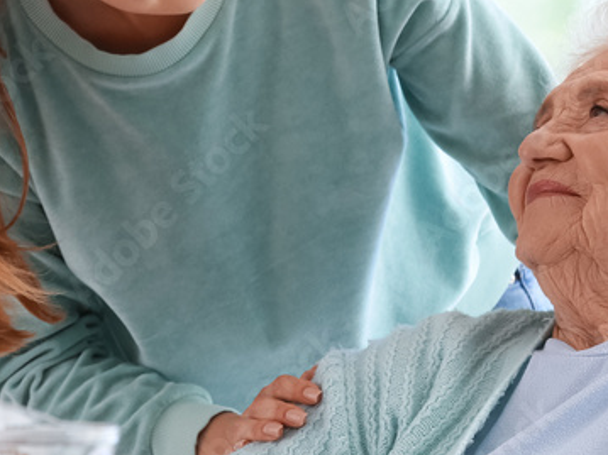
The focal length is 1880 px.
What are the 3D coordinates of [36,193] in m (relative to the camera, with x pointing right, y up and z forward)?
(-0.24, 0.03, 1.70)

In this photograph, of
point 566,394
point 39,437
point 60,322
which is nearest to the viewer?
point 39,437

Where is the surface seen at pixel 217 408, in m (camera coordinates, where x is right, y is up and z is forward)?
(-0.08, -0.16, 1.65)

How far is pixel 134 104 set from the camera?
1.65 meters

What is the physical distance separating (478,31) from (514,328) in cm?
27

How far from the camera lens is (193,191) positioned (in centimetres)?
169

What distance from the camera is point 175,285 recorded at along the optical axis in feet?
5.68

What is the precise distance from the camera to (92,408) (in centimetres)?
169

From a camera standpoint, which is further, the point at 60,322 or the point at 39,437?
the point at 60,322

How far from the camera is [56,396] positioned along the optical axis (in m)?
1.73

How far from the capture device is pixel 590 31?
64.4 inches

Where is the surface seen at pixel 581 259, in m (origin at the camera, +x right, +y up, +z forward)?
(0.22, -0.03, 1.51)

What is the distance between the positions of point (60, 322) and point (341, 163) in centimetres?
31

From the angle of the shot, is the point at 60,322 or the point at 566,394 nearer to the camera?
the point at 566,394

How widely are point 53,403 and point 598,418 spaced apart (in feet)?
1.74

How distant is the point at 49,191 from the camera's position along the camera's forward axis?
1.69 metres

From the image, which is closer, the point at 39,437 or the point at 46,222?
the point at 39,437

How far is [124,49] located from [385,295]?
37 centimetres

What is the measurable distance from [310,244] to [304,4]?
23 cm

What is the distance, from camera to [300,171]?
5.60ft

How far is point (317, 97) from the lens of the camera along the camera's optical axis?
1.69 metres

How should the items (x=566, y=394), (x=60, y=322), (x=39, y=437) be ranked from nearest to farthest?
(x=39, y=437) < (x=566, y=394) < (x=60, y=322)

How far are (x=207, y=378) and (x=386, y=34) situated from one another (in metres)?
0.38
